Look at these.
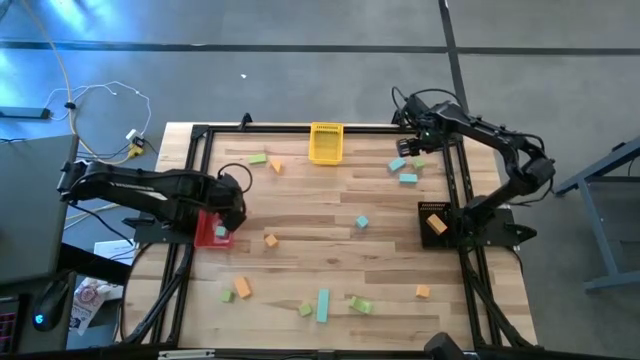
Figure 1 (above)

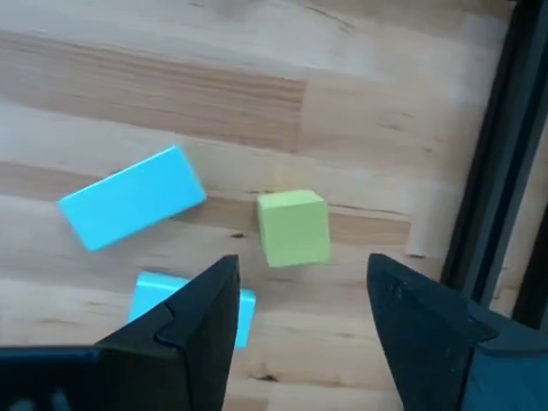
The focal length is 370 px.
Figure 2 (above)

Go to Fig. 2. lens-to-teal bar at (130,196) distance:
17.5 cm
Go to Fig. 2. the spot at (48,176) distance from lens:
18.5 cm
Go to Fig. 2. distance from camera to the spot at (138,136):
18.6 cm
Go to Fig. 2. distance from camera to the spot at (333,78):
19.4 cm
